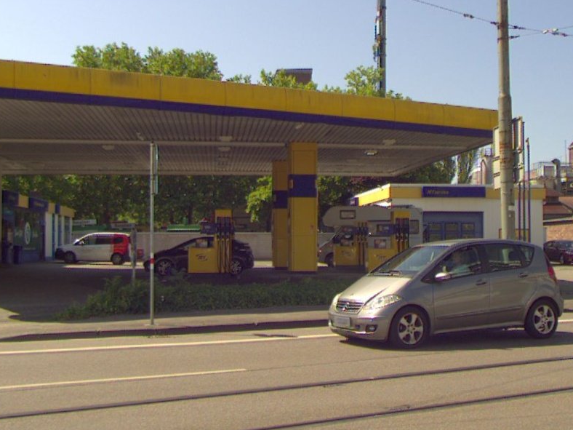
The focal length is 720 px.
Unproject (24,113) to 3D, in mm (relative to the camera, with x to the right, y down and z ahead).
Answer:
(-7670, -2849, 20834)

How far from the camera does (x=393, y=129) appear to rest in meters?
23.7

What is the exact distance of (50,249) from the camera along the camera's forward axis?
151 feet

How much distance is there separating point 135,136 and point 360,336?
15747 millimetres

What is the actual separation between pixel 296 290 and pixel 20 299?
6761 mm

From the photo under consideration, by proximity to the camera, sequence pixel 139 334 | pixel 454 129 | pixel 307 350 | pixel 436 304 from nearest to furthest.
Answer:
pixel 307 350 < pixel 436 304 < pixel 139 334 < pixel 454 129

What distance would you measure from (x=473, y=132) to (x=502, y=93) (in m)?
6.66

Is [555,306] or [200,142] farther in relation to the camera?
[200,142]

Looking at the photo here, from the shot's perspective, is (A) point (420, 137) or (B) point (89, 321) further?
(A) point (420, 137)

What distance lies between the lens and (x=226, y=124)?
73.9 feet

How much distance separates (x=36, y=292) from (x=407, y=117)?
465 inches

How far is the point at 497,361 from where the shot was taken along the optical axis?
8.85m

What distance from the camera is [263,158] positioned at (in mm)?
33186

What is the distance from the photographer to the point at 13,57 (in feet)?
56.7

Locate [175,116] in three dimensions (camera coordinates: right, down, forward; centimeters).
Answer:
(-331, -283, 2135)

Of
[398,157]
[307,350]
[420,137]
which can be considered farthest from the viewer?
[398,157]

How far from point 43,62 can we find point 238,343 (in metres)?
10.1

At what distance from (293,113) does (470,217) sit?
2450cm

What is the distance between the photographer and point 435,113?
2232 centimetres

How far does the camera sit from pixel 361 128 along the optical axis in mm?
23569

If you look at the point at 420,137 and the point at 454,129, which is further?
the point at 420,137

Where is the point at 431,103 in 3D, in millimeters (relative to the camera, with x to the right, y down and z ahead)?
(4494, -3317, 22308)

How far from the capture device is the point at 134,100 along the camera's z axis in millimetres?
18455
